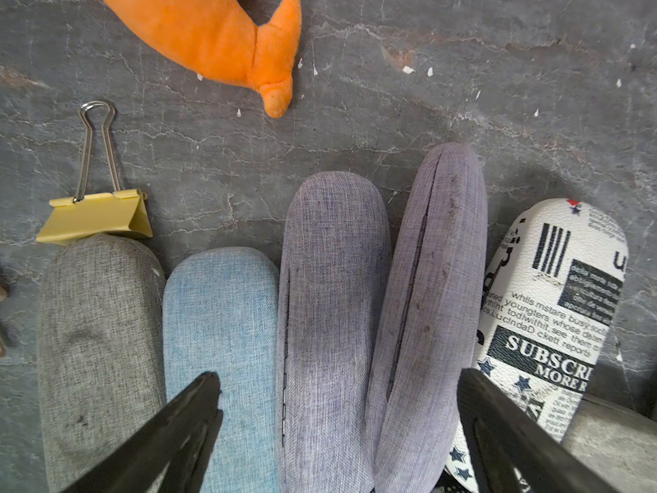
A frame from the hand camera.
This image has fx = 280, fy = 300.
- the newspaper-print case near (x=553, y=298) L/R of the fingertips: Right
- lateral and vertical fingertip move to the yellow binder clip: Left 141 mm, then up 27 mm
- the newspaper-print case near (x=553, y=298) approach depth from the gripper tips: 50 mm
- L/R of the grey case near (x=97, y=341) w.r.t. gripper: Left
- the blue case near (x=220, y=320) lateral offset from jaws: Left 60 mm
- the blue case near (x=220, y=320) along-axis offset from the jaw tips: 42 mm
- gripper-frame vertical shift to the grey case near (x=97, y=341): Down 20 mm
